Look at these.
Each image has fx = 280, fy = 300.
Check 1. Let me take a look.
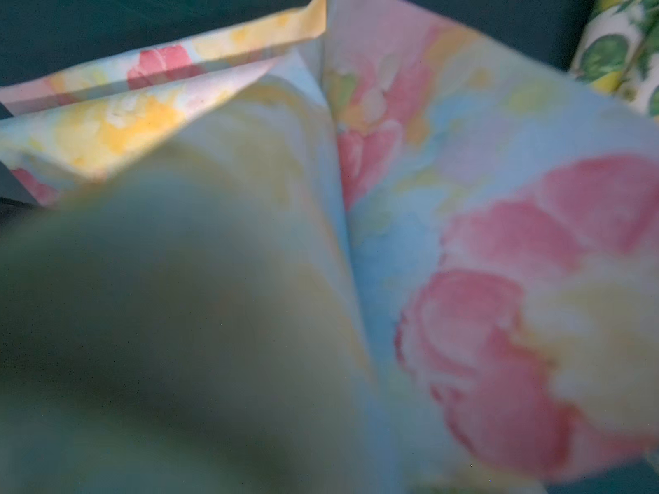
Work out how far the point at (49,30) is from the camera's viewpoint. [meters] 0.135 metres.
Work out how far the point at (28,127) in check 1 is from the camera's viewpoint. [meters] 0.142 metres.
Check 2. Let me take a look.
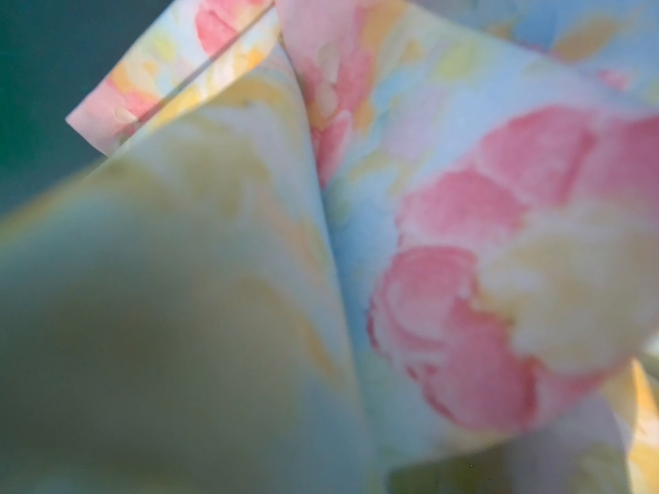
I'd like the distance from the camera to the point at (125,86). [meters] 0.108 metres.
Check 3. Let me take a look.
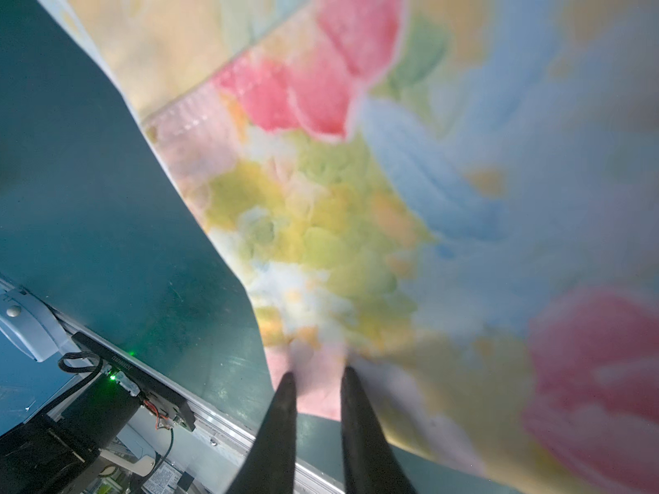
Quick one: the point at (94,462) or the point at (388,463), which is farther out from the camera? The point at (94,462).
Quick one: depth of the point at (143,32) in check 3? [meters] 0.056 metres.
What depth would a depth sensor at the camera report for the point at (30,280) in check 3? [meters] 0.325 metres.
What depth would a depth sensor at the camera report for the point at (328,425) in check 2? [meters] 0.063 metres.
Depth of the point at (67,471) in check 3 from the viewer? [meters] 0.269 metres.
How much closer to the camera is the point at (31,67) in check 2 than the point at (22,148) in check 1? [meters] 0.026 metres.
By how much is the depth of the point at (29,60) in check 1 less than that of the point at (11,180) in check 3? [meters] 0.045 metres.
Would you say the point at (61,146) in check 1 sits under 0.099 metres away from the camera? No.
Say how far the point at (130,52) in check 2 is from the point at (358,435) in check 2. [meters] 0.144 metres.
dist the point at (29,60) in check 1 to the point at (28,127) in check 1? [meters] 0.035 metres.
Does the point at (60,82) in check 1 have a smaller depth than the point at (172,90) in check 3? No.
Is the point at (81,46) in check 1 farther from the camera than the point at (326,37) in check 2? Yes.
